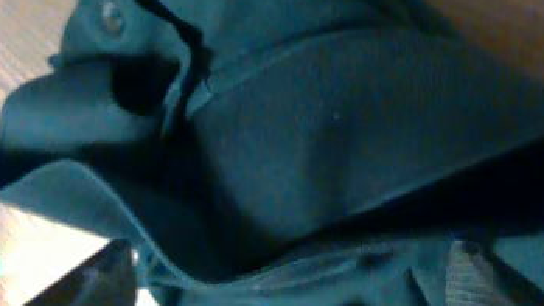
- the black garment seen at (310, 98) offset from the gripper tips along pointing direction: 6.5 centimetres.
